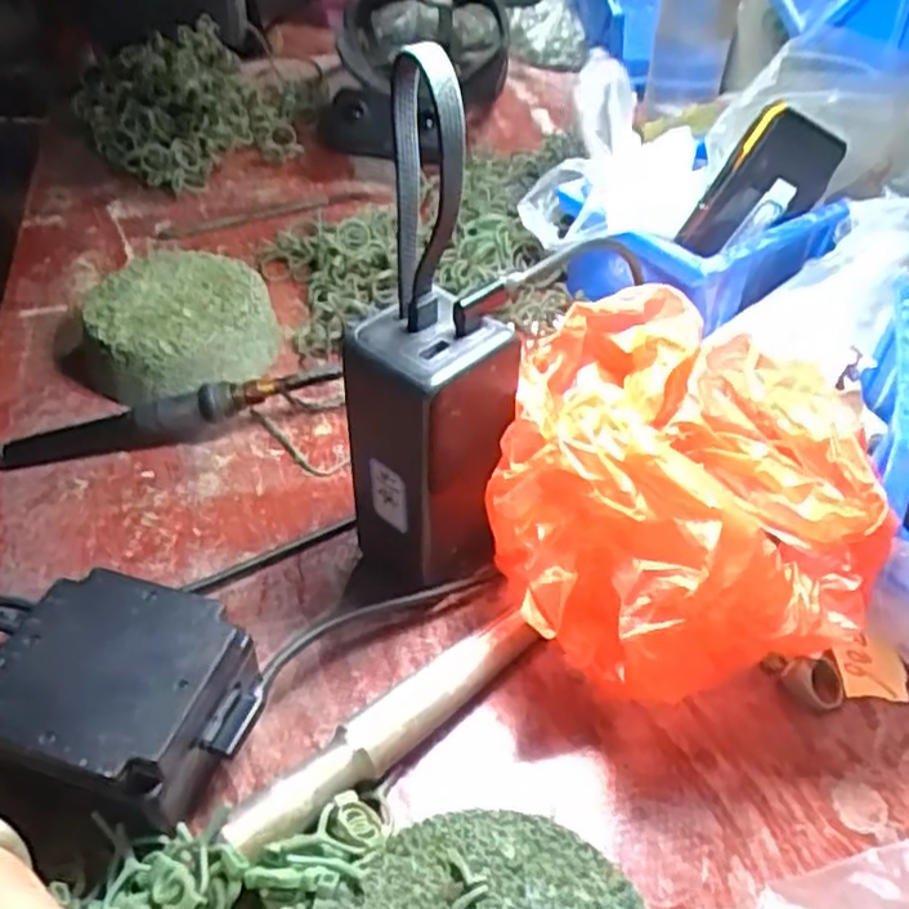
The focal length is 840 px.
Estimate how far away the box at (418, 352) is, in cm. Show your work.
Edge pixels: (432, 42), (429, 586)
Real size ≈ 20.5 cm
Apparent size = sqrt((432 - 429)^2 + (586 - 42)^2) = 544 px
Depth = focal length * real size / apparent size = 840 * 20.5 / 544 = 31.7 cm
